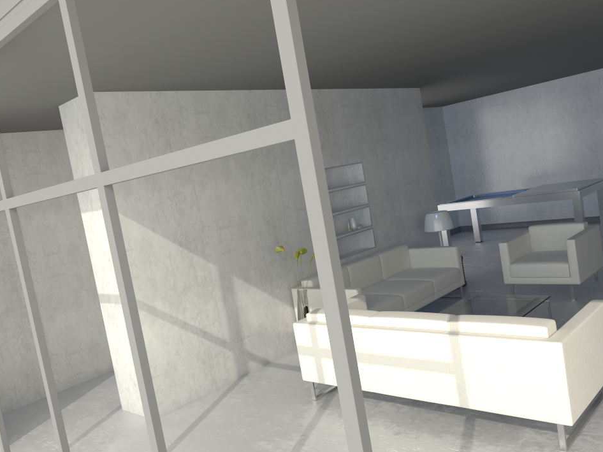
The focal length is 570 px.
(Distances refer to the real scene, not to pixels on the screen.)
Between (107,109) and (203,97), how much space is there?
92 cm

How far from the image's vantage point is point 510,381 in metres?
3.05

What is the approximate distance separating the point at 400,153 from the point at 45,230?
4126mm

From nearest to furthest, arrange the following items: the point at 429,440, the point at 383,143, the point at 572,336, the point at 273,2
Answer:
the point at 273,2
the point at 572,336
the point at 429,440
the point at 383,143

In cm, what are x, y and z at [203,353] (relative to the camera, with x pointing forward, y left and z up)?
(467, 81, -106)

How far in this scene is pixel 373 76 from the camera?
226 inches

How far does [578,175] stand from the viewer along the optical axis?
970cm

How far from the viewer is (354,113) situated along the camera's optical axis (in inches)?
251

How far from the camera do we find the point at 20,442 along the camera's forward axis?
4.29 metres

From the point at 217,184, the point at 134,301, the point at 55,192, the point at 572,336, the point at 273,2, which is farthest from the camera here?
the point at 217,184

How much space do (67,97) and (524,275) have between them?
4541 mm

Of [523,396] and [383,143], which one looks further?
[383,143]

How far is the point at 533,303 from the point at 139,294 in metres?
3.33

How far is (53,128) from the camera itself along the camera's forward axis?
542cm

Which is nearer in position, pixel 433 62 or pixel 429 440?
pixel 429 440

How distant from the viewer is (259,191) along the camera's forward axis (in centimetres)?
525

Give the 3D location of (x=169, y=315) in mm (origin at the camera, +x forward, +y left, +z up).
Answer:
(4462, 1045, -708)

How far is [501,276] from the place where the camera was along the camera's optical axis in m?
6.99

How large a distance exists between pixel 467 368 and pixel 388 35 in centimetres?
232

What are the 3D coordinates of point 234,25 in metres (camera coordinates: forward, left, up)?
(3.10, 0.36, 1.10)

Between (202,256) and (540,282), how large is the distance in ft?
11.1

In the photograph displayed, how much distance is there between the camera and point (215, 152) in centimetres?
160

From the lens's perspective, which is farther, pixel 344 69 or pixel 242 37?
pixel 344 69
